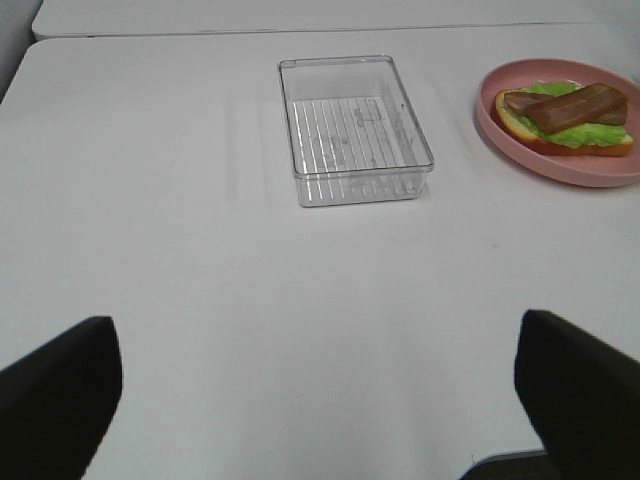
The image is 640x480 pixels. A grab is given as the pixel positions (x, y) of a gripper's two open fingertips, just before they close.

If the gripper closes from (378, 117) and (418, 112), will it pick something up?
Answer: Yes

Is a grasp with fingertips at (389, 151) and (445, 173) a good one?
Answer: Yes

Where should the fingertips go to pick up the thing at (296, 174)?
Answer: [[378, 120], [423, 120]]

